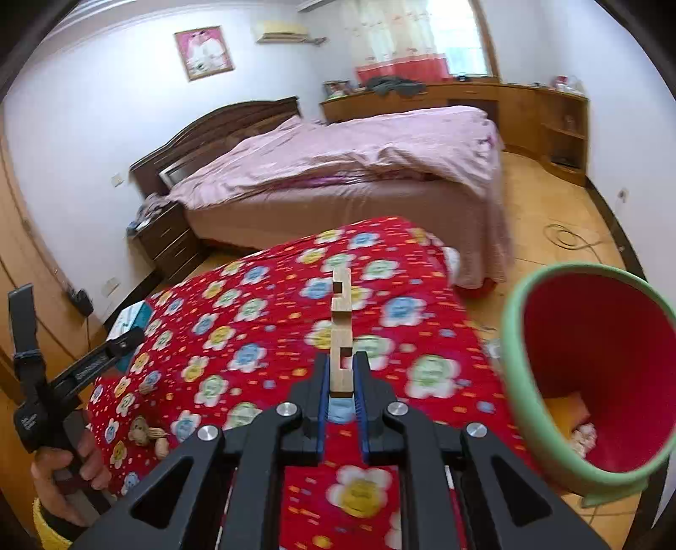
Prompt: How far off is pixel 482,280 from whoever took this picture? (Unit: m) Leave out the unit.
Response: 0.771

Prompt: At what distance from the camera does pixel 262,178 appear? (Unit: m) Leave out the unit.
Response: 1.132

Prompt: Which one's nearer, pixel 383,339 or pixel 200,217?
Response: pixel 383,339

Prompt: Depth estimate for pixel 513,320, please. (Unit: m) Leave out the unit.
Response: 0.172

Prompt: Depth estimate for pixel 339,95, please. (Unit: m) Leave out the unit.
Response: 2.793

